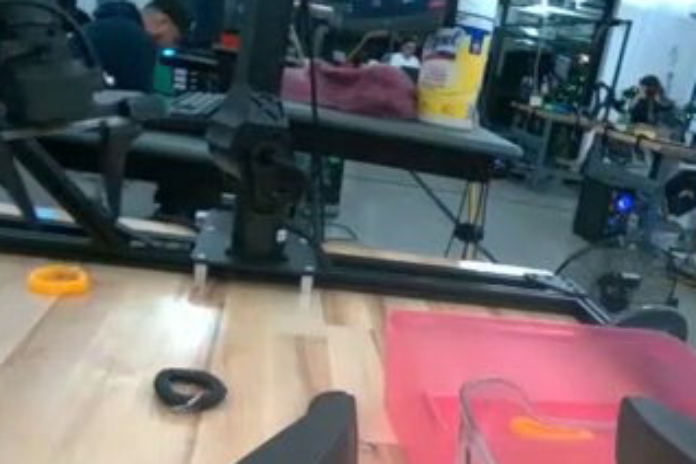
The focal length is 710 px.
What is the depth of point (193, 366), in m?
0.535
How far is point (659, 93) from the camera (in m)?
5.036
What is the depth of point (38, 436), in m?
0.416
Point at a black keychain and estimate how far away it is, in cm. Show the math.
Pixel: (182, 401)
Opposite edges: (156, 389), (226, 389)
Apparent size = 226 - 156 = 70 px
Actual size ~ 4.6 cm
Depth = focal length * actual size / apparent size = 710 * 4.6 / 70 = 46.7 cm
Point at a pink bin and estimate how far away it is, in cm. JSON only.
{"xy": [576, 366], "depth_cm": 59.0}
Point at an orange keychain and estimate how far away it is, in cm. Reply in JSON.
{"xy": [55, 281], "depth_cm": 62.8}
